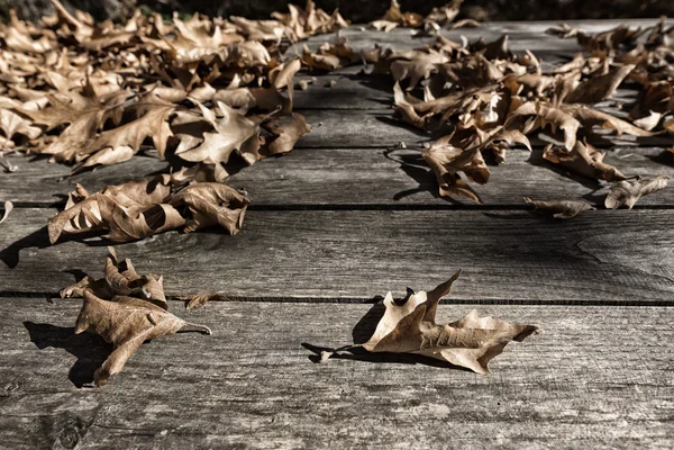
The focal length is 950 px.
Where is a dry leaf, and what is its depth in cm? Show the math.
Position in the image: (440, 338)
Edge pixels: (324, 353), (535, 333)
Span in pixels = sqrt((535 - 324)^2 + (353 - 333)^2) = 212 px
Actual span ≈ 18.0 cm
Distance from the camera = focal length * actual span / span in pixels = 950 * 18.0 / 212 = 80.7 cm
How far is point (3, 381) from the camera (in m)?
0.78
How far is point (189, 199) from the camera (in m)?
0.97
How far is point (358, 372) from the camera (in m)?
0.78
